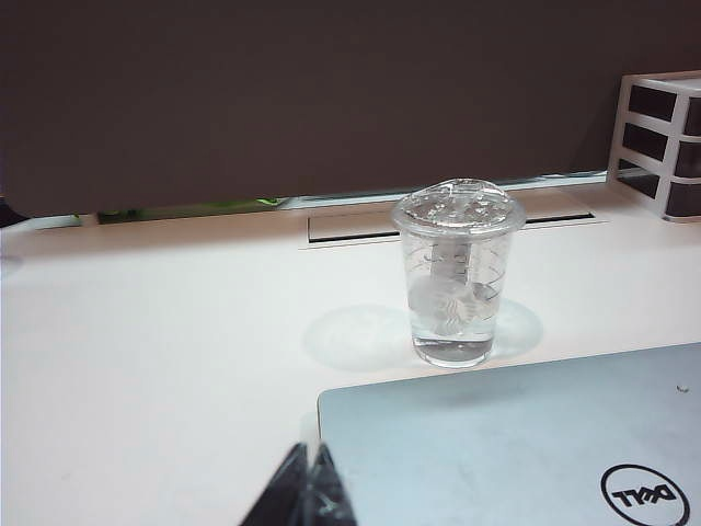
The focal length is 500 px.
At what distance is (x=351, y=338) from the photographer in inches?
16.89

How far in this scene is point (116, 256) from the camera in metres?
0.61

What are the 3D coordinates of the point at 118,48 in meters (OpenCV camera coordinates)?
(-0.295, -0.264, 0.613)

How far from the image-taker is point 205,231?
0.67 meters

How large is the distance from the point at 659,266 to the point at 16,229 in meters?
0.83

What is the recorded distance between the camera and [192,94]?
0.65 meters

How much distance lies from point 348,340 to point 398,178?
1.201 ft

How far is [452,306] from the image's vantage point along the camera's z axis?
1.160 ft

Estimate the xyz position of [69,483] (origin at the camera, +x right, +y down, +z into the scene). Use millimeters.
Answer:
(-177, 134, 303)

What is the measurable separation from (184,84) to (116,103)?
0.09 meters

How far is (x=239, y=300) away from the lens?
0.50 metres

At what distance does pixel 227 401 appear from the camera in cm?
36.3

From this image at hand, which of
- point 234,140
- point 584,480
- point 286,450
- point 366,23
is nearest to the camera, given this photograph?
point 584,480

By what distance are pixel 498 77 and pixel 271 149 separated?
0.33m

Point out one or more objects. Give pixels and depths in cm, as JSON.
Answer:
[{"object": "coffee cup", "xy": [457, 274], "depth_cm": 34.1}]

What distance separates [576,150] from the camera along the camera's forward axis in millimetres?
735

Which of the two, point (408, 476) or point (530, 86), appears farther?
point (530, 86)

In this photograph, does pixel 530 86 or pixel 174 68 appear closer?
pixel 174 68
